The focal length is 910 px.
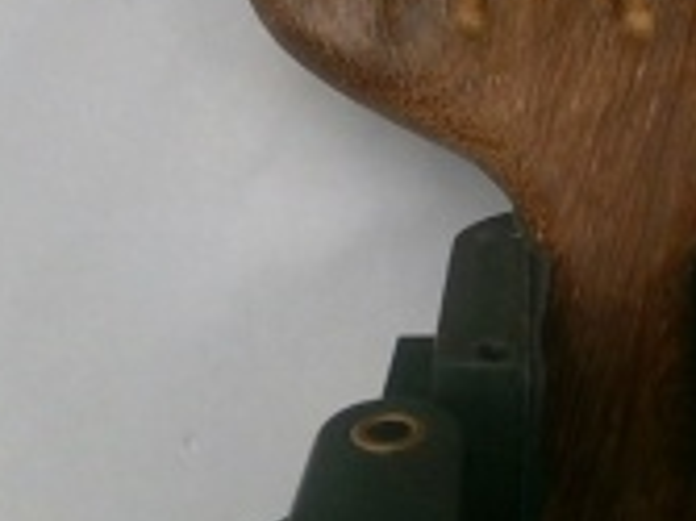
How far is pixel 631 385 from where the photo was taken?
7.9cm

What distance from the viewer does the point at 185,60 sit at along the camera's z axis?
12.1cm

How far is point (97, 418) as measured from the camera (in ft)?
0.410

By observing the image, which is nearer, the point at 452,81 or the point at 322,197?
the point at 452,81

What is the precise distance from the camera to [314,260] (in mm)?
118

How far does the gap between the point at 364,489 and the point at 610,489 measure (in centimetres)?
2.8

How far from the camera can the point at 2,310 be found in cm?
12.8

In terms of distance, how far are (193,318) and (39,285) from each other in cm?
2.1

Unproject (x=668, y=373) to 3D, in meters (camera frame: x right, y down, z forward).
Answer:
(0.029, 0.010, 0.079)

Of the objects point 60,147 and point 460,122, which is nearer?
point 460,122

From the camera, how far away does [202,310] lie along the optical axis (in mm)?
122

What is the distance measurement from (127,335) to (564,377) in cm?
6.4

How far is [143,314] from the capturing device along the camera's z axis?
12.3cm

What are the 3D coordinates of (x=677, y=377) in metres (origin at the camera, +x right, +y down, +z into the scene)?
(0.030, 0.011, 0.079)

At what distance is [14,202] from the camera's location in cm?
12.7

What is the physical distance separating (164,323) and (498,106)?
61 millimetres

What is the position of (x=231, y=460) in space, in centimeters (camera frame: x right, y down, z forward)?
(-1.4, 2.5, 12.1)

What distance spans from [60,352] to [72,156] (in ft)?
0.083

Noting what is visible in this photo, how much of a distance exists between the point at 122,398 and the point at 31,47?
0.153ft

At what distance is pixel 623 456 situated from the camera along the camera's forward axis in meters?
0.079

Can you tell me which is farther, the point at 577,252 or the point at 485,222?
the point at 485,222
